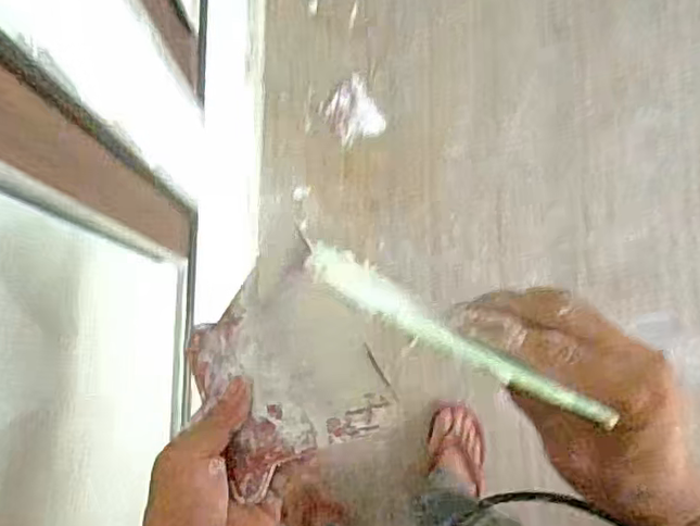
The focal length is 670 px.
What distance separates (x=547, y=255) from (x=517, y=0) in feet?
1.551

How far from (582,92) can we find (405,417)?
642 millimetres

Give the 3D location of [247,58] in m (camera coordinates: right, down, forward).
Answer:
(-0.182, -0.365, 1.193)

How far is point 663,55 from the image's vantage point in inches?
45.24

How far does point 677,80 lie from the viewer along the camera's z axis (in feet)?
3.713

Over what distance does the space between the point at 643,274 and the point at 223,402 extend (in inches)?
36.91

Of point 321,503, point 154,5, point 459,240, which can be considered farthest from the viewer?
point 459,240

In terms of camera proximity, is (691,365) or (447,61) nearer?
(691,365)

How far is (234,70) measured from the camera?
118.7 centimetres

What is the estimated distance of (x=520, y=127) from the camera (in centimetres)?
118.2

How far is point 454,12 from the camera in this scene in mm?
1220

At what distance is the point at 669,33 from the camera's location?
1152 millimetres

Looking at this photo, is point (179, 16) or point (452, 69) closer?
point (179, 16)

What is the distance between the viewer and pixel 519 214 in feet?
3.821

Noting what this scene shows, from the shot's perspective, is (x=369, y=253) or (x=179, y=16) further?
(x=369, y=253)

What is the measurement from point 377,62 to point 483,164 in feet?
0.862

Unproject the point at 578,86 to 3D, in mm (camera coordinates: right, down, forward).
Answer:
(403, -311, 1180)

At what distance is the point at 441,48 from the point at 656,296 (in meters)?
0.571

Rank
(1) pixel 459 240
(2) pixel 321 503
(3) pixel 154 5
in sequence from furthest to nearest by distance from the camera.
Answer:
(1) pixel 459 240 → (2) pixel 321 503 → (3) pixel 154 5

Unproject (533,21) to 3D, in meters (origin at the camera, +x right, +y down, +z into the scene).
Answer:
(0.332, -0.437, 1.213)

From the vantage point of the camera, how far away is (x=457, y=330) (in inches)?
12.07

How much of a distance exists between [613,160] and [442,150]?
29.5 centimetres

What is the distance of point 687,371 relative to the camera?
3.608 feet
